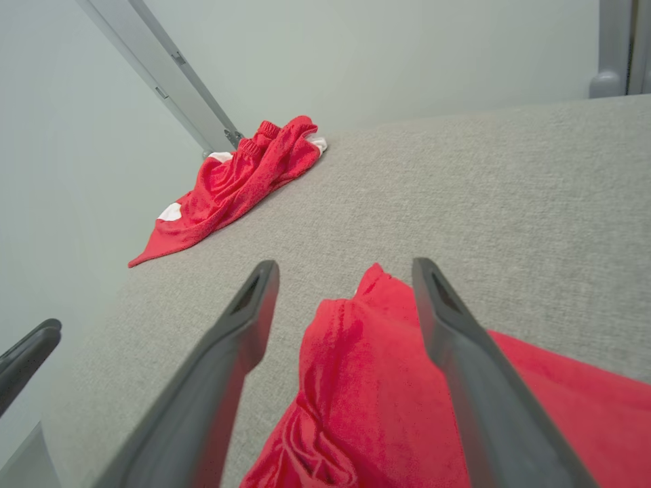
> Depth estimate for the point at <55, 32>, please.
Somewhere near 76.4 cm.
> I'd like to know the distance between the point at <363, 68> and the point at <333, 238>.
Straight line: 53.8 cm.
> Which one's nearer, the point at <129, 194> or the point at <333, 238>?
The point at <333, 238>.
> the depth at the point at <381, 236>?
Estimated at 25.7 cm.
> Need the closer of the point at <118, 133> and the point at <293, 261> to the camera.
The closer one is the point at <293, 261>.
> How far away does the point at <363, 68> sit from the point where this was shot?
Close to 68.1 cm.
